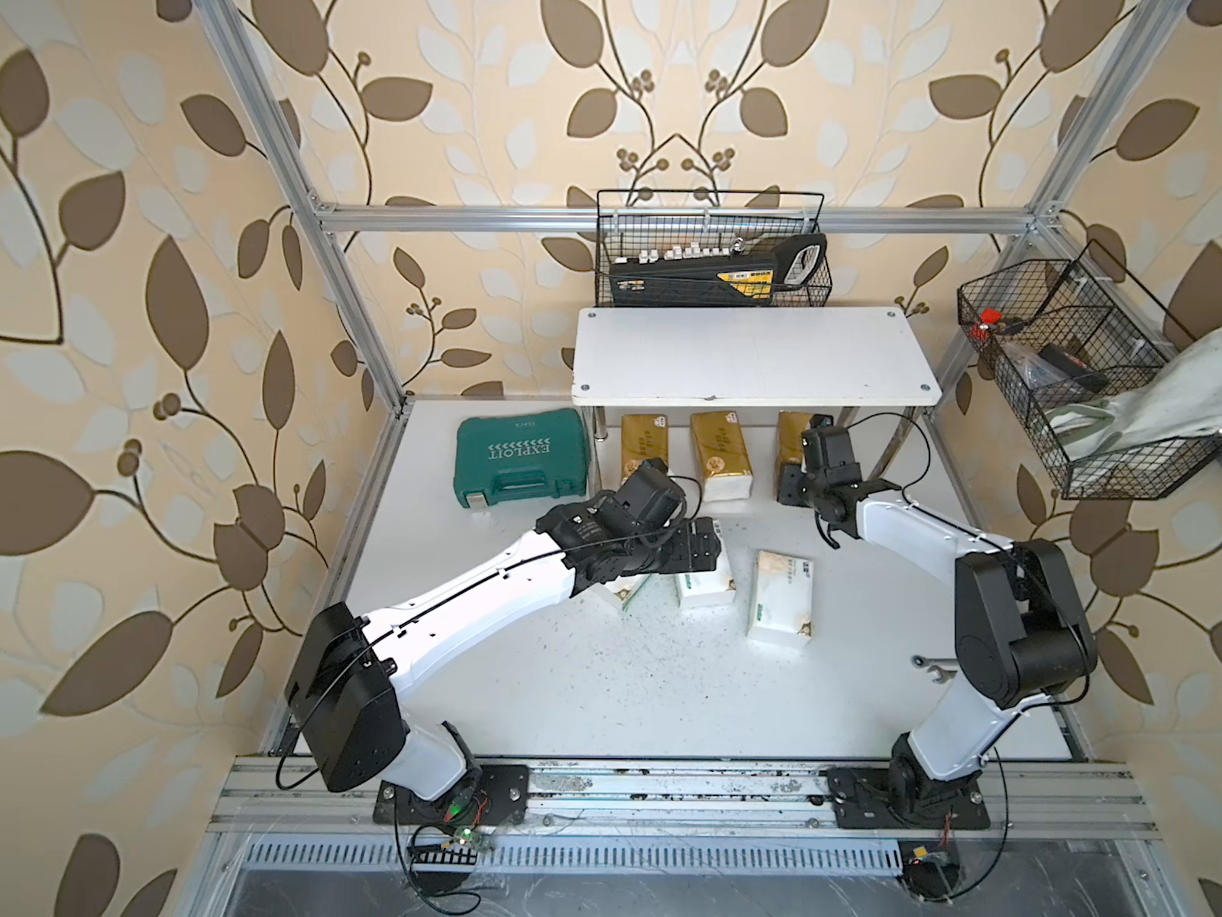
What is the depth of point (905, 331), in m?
0.837
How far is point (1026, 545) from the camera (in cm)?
51.0
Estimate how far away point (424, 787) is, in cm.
60.1
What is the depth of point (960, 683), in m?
0.556
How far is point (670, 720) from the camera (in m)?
0.824
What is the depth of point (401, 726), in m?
0.446
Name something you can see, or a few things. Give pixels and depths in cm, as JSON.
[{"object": "side black wire basket", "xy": [1032, 335], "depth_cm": 89.5}, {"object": "aluminium base rail", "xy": [670, 799], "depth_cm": 76.7}, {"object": "green plastic tool case", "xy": [502, 458], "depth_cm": 106.6}]
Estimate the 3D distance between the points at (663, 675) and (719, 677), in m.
0.086
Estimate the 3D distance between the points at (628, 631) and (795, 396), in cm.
45.3
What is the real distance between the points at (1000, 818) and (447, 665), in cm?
76.2
